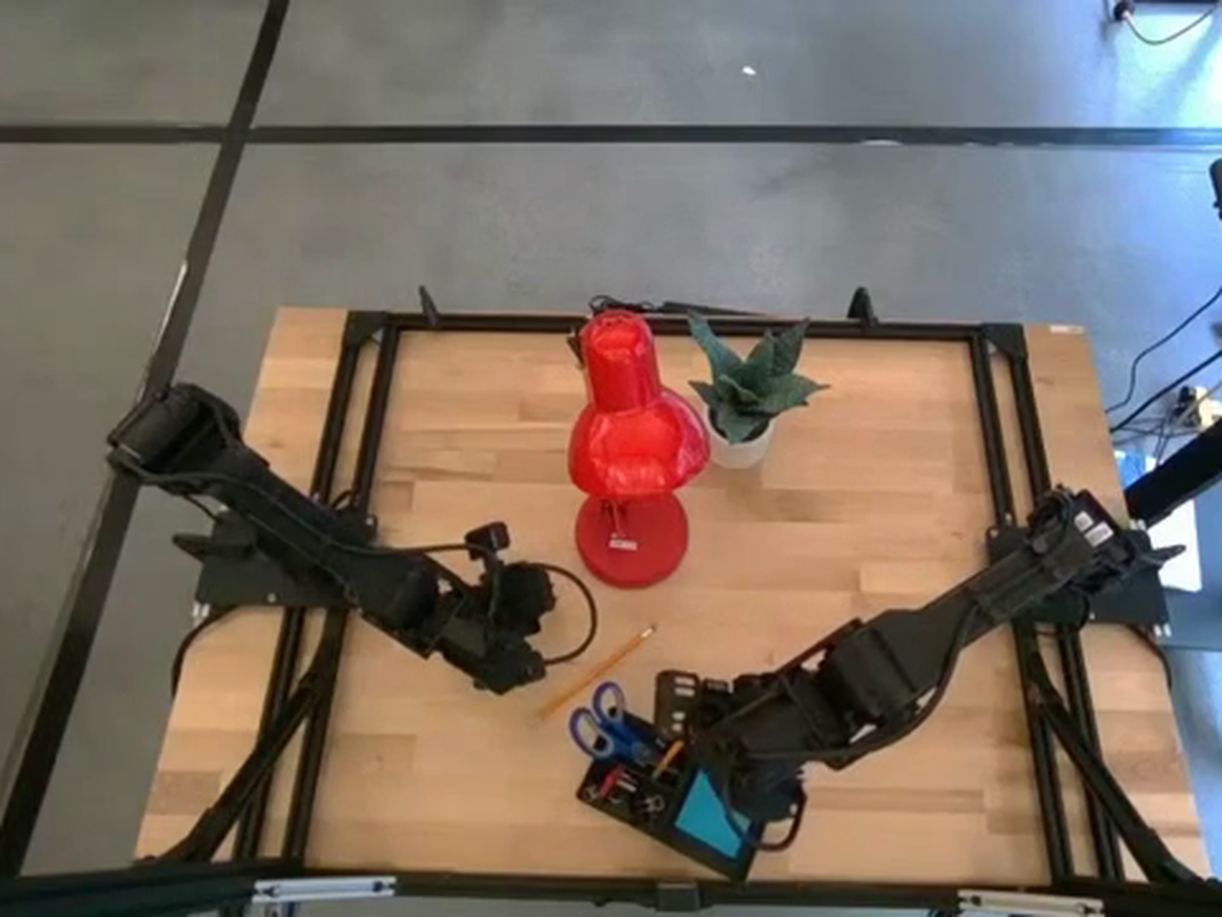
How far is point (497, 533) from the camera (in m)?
0.905
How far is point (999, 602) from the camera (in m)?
0.594
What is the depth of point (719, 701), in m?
0.706
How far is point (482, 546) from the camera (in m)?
0.910
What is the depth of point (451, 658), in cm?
78.0
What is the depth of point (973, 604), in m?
0.593
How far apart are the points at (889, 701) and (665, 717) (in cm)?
19.4
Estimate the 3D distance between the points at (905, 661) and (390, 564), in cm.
46.2
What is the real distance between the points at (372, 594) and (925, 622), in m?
0.481
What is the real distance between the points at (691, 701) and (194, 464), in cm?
48.7
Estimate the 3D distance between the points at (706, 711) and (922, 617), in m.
0.208
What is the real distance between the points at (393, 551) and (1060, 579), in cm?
56.6
